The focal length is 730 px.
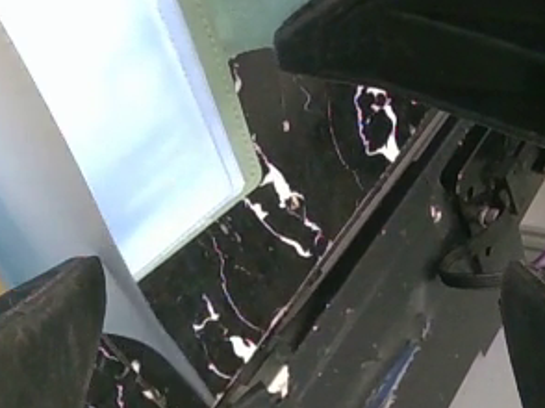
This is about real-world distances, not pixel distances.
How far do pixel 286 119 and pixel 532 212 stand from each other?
0.750 ft

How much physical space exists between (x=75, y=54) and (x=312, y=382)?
0.165 meters

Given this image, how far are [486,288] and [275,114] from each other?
191mm

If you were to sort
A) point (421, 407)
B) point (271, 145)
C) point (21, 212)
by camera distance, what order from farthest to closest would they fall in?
1. point (421, 407)
2. point (271, 145)
3. point (21, 212)

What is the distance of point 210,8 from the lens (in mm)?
199

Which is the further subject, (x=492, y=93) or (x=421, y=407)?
(x=421, y=407)

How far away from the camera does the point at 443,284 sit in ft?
1.145

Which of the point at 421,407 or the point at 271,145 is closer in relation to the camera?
the point at 271,145

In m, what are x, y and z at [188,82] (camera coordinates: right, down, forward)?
(-0.023, -0.033, 0.200)

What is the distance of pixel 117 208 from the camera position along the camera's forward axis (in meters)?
0.190

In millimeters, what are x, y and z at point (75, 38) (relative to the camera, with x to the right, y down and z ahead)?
(-47, -40, 174)

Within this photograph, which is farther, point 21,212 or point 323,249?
point 323,249

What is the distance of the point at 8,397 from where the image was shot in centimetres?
10.5

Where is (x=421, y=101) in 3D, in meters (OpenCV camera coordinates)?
(0.039, -0.027, 0.186)

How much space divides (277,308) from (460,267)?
0.126 m

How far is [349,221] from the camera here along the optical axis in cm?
28.5

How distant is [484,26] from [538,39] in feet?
0.041

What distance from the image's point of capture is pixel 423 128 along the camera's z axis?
1.039 feet

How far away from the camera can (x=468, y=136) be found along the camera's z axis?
0.343m

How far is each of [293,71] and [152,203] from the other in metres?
0.052

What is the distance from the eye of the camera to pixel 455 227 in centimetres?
35.0

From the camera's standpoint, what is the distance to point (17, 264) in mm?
172

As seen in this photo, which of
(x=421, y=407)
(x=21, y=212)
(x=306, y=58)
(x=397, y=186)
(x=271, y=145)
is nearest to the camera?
(x=21, y=212)
